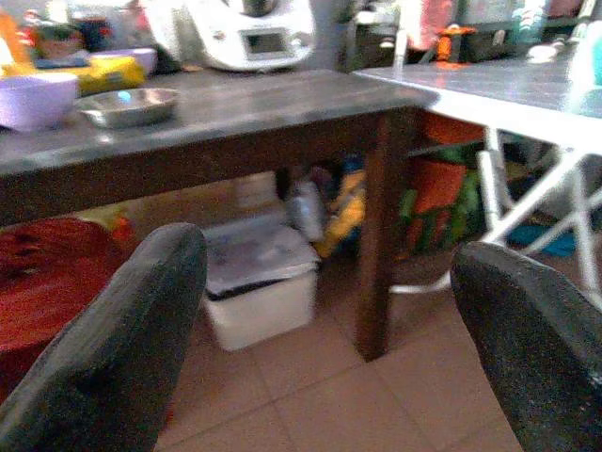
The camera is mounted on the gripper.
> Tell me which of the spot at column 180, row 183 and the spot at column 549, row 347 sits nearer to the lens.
the spot at column 549, row 347
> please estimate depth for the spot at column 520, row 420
7.5 cm
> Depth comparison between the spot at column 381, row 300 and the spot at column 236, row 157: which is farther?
the spot at column 381, row 300
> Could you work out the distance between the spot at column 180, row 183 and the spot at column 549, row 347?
55.2 cm
